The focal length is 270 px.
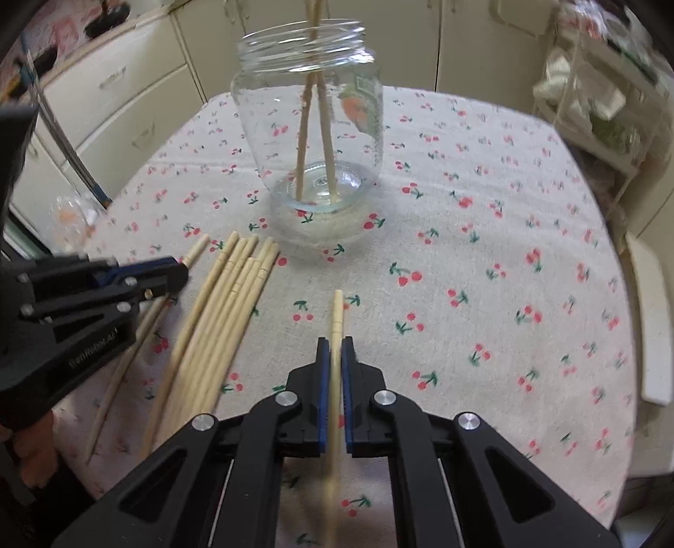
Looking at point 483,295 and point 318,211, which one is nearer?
point 483,295

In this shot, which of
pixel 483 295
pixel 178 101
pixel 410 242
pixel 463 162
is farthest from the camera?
pixel 178 101

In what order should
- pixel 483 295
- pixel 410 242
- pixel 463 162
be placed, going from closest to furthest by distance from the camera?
pixel 483 295
pixel 410 242
pixel 463 162

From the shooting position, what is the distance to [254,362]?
129 millimetres

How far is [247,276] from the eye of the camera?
6.08 inches

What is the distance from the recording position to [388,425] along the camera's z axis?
0.07 metres

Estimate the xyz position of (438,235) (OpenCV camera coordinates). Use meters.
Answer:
(0.064, -0.024, 0.159)

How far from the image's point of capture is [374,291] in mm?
144

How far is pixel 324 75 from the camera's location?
0.317 ft

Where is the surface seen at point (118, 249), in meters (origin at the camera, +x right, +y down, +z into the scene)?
(-0.198, -0.024, 0.183)

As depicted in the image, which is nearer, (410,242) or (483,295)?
(483,295)

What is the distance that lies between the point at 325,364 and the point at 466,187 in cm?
16.5

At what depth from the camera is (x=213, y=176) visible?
0.22 meters

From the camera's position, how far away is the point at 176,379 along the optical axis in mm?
124

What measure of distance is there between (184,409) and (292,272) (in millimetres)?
103

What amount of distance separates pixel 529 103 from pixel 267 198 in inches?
36.74

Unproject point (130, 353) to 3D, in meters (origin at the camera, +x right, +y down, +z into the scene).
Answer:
(-0.138, 0.052, 0.133)

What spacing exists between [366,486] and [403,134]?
26.6 cm

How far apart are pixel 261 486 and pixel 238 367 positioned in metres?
0.09

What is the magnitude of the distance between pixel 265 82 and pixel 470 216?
0.15 m

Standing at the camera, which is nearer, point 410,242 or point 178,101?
point 410,242

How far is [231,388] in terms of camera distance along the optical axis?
122 mm

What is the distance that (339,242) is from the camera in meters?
0.16
